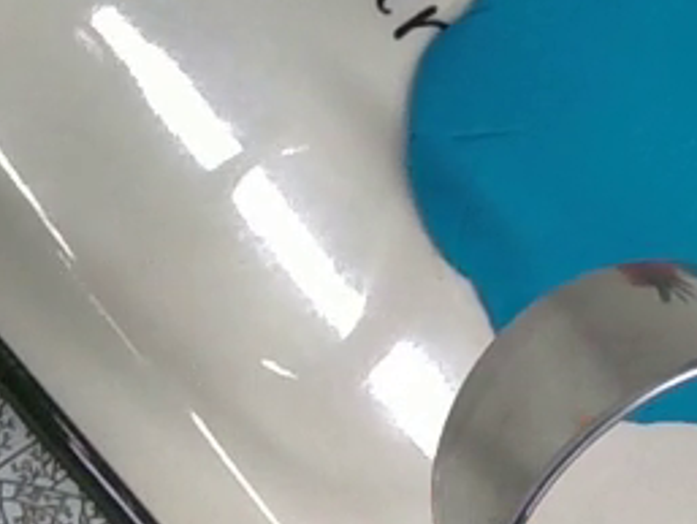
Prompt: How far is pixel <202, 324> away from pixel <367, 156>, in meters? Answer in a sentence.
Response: Going straight from pixel <202, 324> to pixel <367, 156> covers 0.047 metres.

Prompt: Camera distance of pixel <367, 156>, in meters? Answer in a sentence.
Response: The camera sees pixel <367, 156> at a depth of 0.241 metres.

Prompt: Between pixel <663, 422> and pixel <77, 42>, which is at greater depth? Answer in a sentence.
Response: Between pixel <77, 42> and pixel <663, 422>, the one that lies farther from the camera is pixel <663, 422>.

